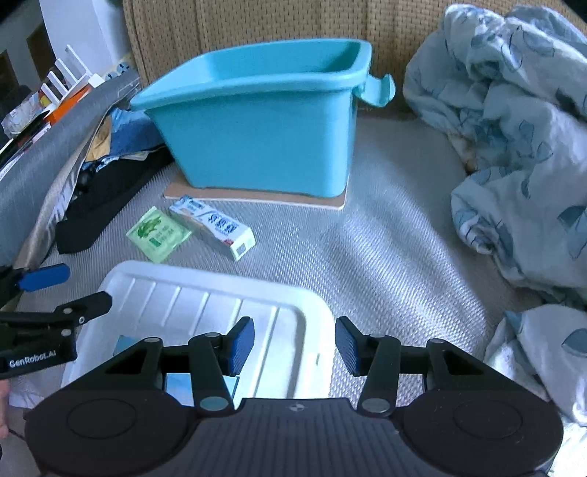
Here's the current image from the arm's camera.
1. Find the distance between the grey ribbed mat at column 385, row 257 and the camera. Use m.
0.249 m.
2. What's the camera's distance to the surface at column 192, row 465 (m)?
0.036 m.
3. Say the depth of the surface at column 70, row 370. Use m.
0.199 m.
